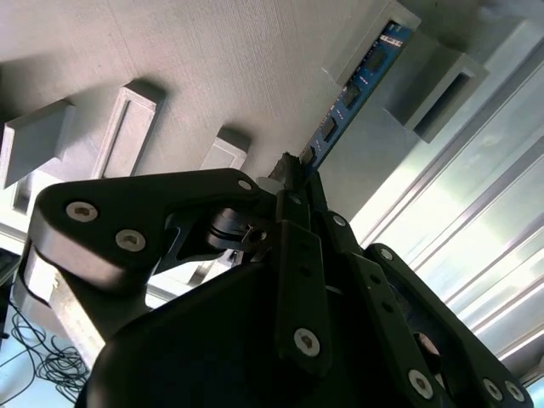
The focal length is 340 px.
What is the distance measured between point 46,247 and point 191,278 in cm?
17.1

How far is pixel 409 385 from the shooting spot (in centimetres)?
6.4

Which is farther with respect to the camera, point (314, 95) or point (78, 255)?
point (314, 95)

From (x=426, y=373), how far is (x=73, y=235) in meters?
0.08

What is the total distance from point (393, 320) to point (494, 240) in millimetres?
167

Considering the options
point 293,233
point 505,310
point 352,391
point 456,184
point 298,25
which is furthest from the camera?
point 505,310

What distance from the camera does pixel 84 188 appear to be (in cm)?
8.3

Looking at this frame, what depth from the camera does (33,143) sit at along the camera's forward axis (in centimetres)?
15.2

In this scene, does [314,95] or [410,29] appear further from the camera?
[314,95]

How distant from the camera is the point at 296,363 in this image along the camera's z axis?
0.201 ft

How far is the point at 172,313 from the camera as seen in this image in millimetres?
67

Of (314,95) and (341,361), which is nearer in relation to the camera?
(341,361)

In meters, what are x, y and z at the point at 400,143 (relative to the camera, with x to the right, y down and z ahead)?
(0.067, -0.030, 0.173)

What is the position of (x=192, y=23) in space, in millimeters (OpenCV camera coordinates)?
(-34, -78, 146)

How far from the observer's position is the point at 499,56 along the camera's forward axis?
0.15 metres

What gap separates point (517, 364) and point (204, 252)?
288mm

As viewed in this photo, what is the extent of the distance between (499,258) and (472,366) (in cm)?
16.3

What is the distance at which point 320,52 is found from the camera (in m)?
0.15

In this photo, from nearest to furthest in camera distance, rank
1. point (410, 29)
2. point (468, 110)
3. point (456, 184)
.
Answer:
point (410, 29) → point (468, 110) → point (456, 184)

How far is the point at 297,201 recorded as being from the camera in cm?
12.5

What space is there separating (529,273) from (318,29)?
0.21m

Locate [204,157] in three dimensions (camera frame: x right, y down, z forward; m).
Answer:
(-0.035, -0.023, 0.178)

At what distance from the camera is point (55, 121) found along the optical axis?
16.2cm
